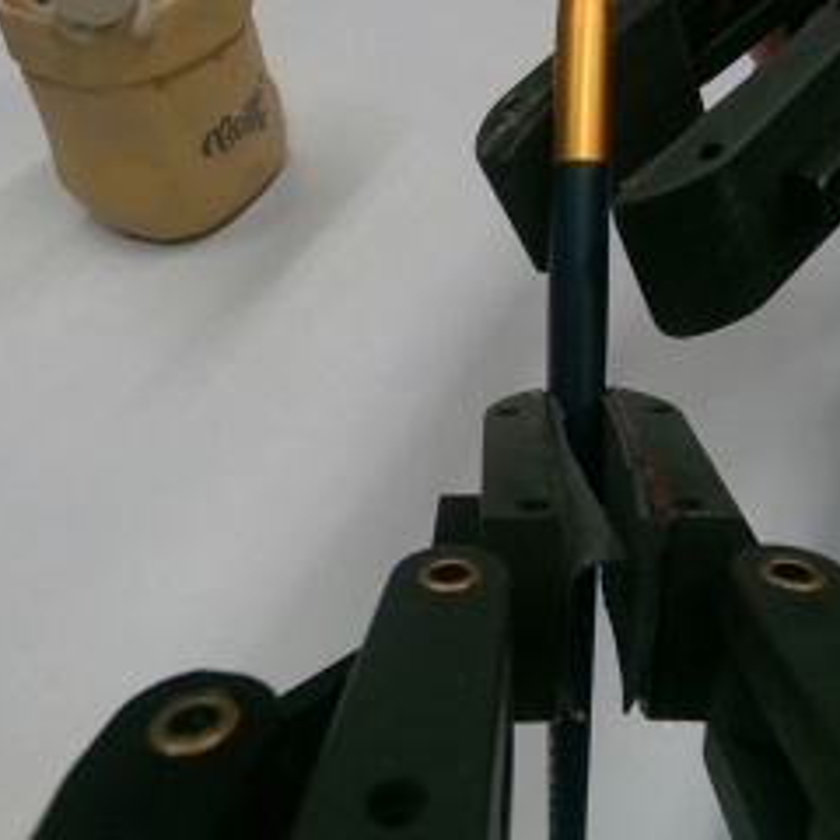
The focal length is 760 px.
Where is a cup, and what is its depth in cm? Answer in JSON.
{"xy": [152, 113], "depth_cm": 24.2}
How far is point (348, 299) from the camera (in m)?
0.264
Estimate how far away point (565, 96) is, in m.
0.088
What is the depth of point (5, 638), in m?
0.192
